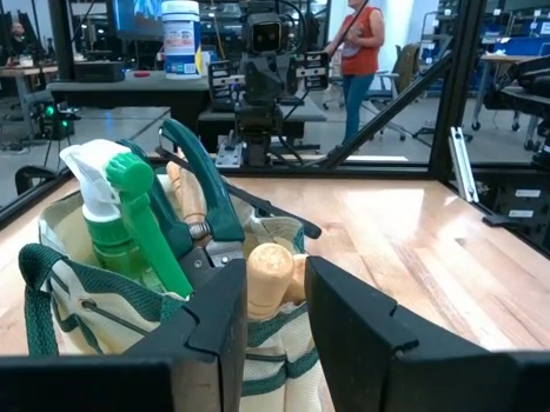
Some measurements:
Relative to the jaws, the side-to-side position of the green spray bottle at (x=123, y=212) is 0.063 m to the left.
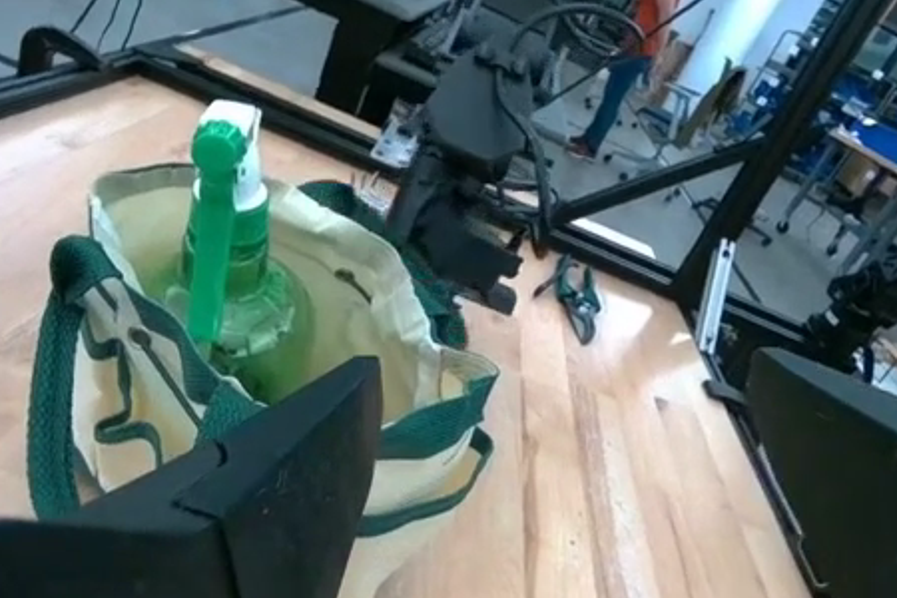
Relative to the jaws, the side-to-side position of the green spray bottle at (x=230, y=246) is 0.107 m to the left.
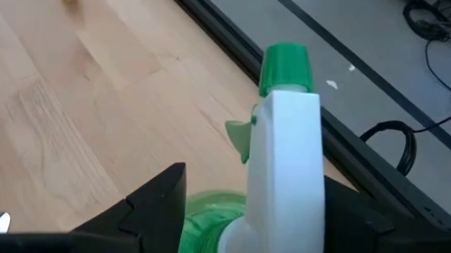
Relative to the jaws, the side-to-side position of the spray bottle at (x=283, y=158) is 0.010 m to the right.
